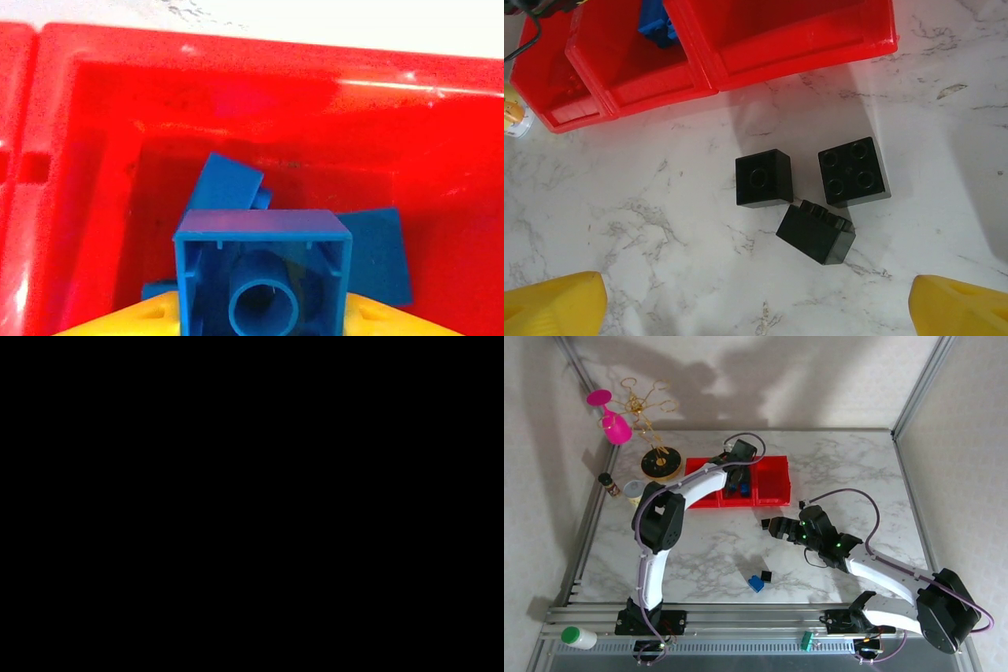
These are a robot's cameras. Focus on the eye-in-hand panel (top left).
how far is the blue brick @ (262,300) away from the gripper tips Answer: ~8 mm.
